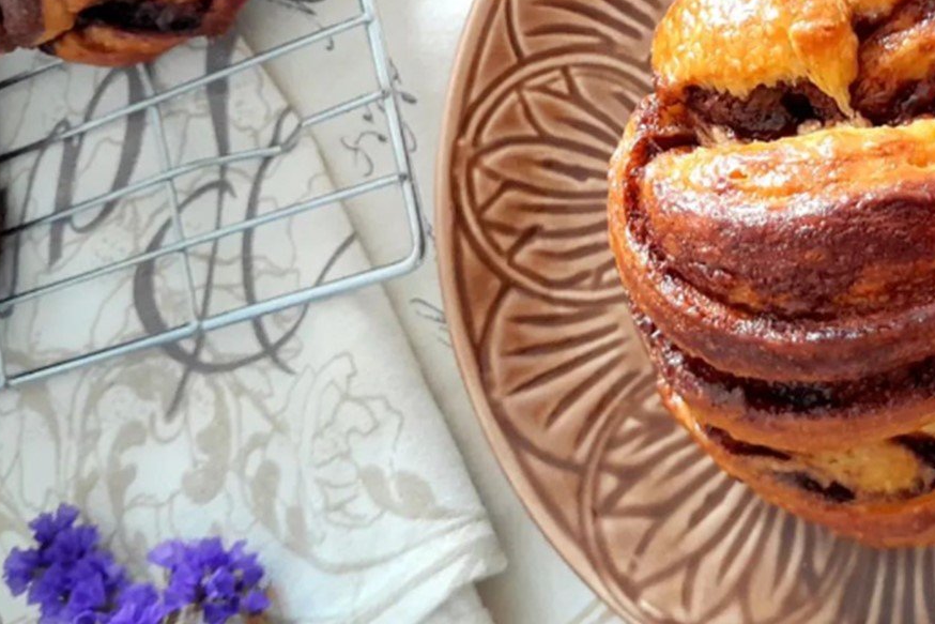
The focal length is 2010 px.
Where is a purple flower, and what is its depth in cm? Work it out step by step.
Pixel: (212, 579)
Edges: (149, 557), (266, 597)
Size in the image = √((266 - 149)² + (597 - 557)²) = 124 px
Real size ≈ 2.6 cm
Distance = focal length · real size / size in the image = 2010 · 2.6 / 124 = 42.1 cm
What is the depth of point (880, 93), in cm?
32.8
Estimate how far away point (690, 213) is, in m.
0.32
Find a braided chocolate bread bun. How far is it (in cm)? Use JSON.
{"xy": [921, 229], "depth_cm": 30.9}
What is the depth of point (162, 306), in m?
0.45
